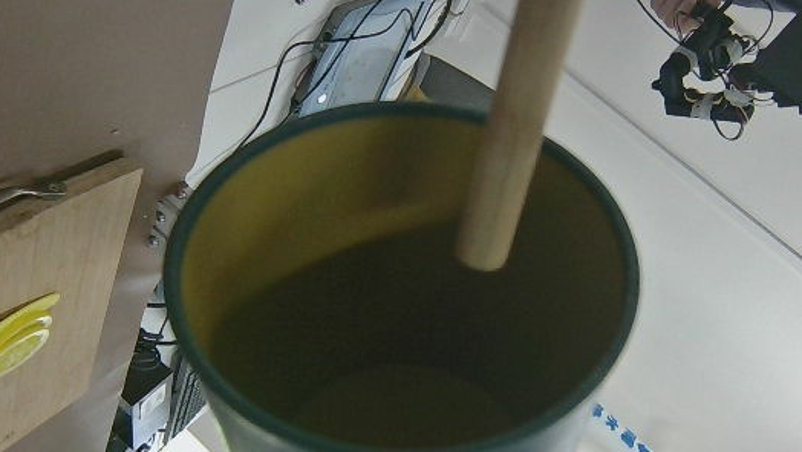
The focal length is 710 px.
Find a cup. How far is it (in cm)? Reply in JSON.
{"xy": [398, 393], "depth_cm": 18.4}
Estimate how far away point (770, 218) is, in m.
2.349
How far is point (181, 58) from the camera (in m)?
0.490
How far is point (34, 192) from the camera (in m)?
0.447
